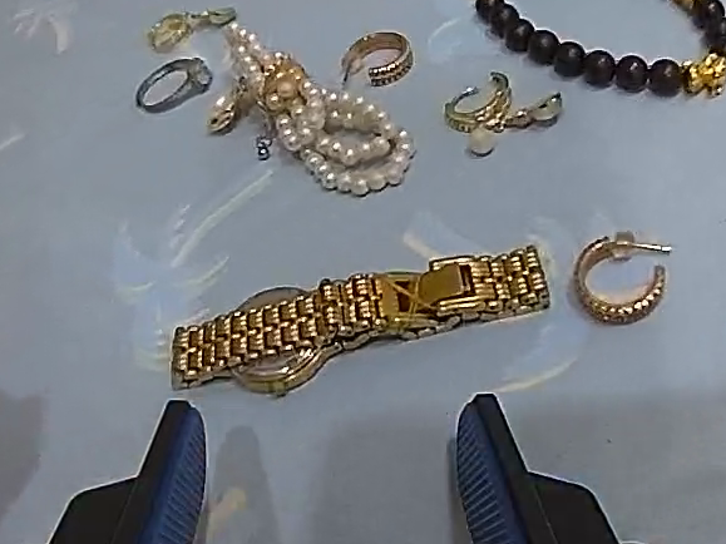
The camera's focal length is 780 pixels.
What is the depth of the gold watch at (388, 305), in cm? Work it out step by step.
True span ≈ 7.7 cm
Edge pixels: (172, 375), (540, 257)
Span in the image = √((540 - 172)² + (375 - 257)²) = 386 px
Depth = focal length × true span / span in the image = 780 × 7.7 / 386 = 15.6 cm
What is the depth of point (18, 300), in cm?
19.0
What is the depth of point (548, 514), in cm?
9.0
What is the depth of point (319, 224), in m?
0.175
